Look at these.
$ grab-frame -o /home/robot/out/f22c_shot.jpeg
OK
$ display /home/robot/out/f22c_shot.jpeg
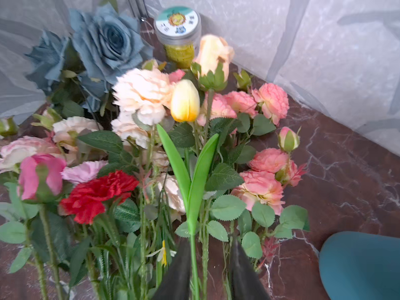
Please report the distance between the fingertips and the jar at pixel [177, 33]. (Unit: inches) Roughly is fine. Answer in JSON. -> {"estimate_in": 12}
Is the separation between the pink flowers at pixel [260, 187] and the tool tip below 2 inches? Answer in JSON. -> {"estimate": false}
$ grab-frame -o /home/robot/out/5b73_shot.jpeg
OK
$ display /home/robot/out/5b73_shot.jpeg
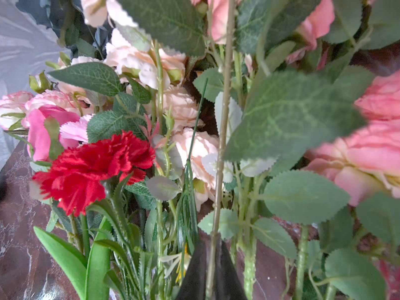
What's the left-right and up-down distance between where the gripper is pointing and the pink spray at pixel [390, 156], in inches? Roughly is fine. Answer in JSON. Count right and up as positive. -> {"right_in": 4, "up_in": 2}
